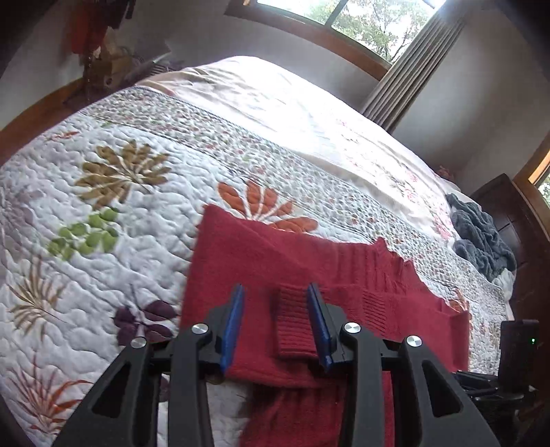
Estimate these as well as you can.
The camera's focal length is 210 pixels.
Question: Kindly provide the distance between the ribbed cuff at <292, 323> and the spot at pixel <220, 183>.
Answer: 0.202m

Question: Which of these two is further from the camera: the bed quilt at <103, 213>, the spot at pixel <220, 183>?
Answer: The spot at pixel <220, 183>

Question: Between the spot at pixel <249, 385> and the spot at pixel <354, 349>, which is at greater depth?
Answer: The spot at pixel <249, 385>

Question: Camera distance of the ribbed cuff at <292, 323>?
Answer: 0.181m

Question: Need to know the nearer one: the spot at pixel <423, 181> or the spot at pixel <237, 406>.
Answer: The spot at pixel <237, 406>

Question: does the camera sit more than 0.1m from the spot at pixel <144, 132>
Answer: Yes

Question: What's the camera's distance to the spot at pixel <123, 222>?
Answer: 0.182m

